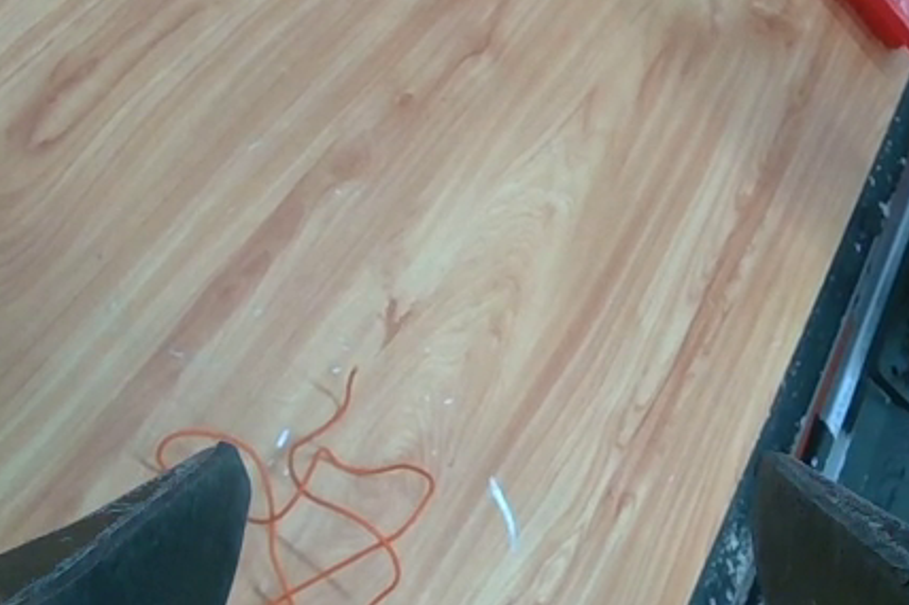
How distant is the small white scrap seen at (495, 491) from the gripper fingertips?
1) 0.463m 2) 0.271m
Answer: 2)
